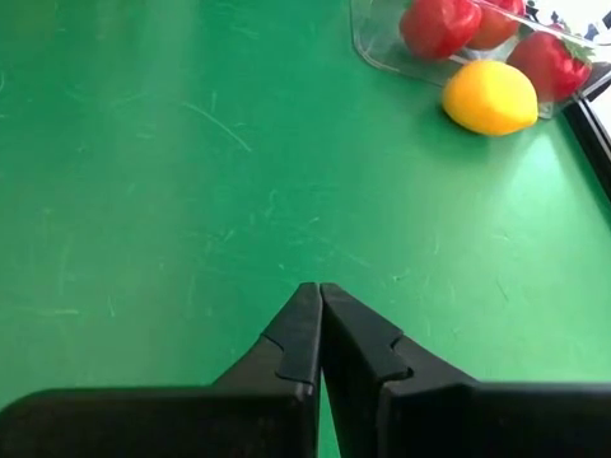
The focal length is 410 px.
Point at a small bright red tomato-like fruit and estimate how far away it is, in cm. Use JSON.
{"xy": [438, 24], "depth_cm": 34.6}
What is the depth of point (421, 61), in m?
0.382
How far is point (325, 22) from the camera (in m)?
0.387
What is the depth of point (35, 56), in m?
0.260
